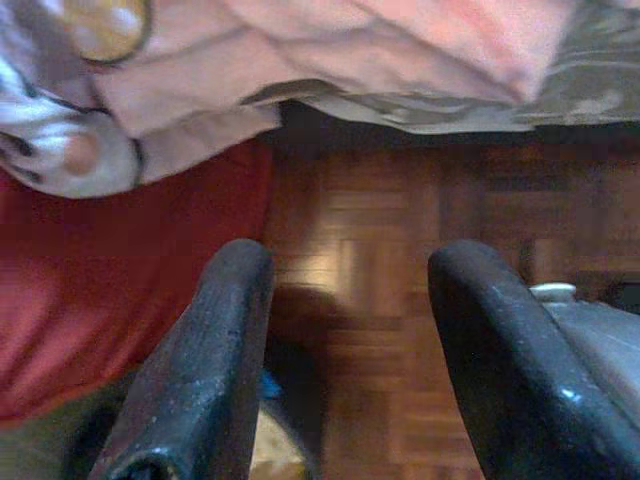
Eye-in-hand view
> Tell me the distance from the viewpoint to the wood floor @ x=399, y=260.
675 millimeters
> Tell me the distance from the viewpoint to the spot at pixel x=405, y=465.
681 millimeters
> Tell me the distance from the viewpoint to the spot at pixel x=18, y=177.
265 millimeters
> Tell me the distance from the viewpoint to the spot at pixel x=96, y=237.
347 millimeters
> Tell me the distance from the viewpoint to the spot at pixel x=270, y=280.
97 millimeters
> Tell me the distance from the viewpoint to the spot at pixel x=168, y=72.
267 millimeters
